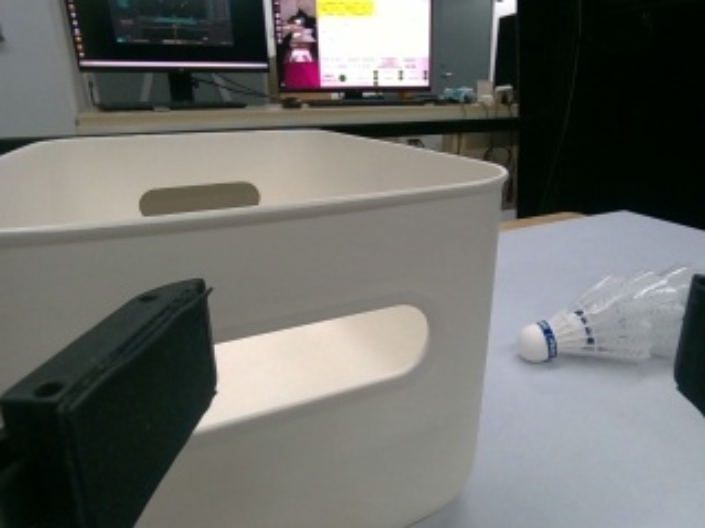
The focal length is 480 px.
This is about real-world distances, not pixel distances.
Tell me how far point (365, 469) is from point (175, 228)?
0.110 meters

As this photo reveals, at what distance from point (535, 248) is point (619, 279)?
0.733 ft

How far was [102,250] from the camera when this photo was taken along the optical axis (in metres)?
0.115

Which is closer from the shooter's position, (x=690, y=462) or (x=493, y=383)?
(x=690, y=462)

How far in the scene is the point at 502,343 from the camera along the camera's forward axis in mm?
348

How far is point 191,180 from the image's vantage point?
35.6 centimetres

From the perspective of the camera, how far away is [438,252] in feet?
0.507

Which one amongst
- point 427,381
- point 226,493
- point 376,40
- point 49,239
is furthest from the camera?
point 376,40

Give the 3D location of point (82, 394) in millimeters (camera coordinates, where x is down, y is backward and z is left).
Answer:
(15, -56, 30)

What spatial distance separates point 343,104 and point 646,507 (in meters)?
1.696

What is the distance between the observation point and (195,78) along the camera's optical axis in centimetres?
188.8

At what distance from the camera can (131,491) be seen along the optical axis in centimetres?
6.5

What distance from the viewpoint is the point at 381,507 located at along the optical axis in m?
0.185

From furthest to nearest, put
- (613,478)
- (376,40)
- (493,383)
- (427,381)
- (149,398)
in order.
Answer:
(376,40) > (493,383) > (613,478) > (427,381) > (149,398)

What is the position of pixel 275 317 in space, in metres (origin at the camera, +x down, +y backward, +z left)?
(0.015, -0.136, 0.021)

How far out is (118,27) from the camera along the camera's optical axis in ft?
4.843

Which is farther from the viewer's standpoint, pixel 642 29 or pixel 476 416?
pixel 642 29

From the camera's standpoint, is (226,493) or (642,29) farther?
(642,29)

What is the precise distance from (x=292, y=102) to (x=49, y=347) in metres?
1.623

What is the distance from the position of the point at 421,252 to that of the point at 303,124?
1429 mm

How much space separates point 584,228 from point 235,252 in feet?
1.972

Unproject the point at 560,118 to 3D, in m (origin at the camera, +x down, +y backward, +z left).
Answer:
(-0.460, -1.457, -0.655)

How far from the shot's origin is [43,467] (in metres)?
0.054
